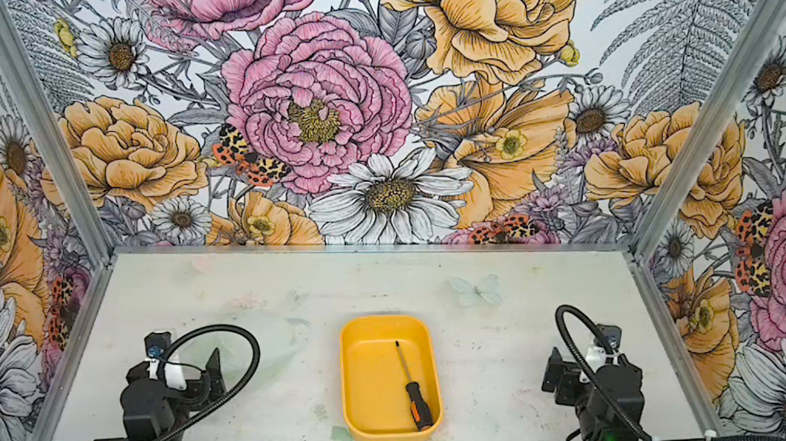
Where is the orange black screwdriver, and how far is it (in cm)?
(423, 420), 94.9 cm
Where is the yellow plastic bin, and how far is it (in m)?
(376, 405), 0.984 m
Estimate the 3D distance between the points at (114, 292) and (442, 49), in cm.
78.9
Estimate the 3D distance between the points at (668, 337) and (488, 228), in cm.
42.4
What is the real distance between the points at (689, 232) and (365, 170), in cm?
65.5
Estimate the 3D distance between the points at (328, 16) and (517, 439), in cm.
76.1
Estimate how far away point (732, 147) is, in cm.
99.6
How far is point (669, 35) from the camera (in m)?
0.928
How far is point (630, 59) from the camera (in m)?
0.960
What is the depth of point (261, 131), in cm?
105.5
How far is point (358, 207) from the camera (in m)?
1.205
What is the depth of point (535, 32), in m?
0.922
